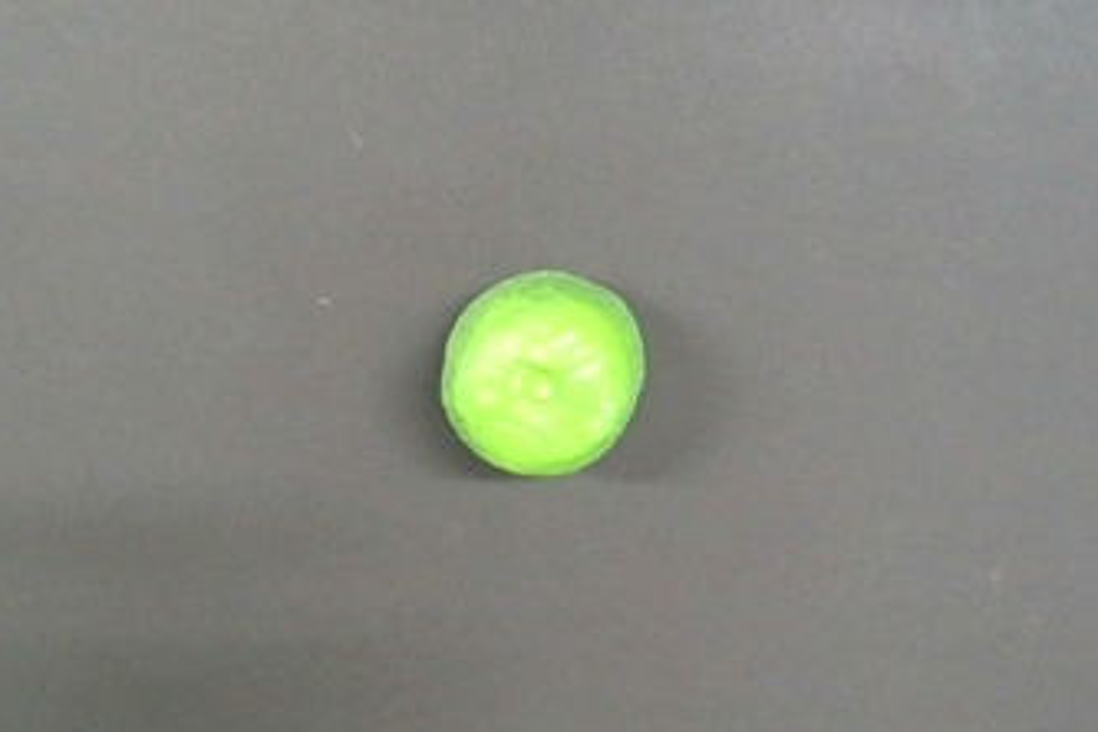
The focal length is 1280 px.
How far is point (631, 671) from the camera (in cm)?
53.3
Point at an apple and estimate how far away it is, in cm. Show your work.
Pixel: (545, 370)
Edge pixels: (440, 374), (644, 374)
Span in the image = 644 − 440 = 204 px
Real span ≈ 7.3 cm
Depth = focal length × real span / span in the image = 1280 × 7.3 / 204 = 45.8 cm
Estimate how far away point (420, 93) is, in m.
0.490
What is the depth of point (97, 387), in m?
0.513
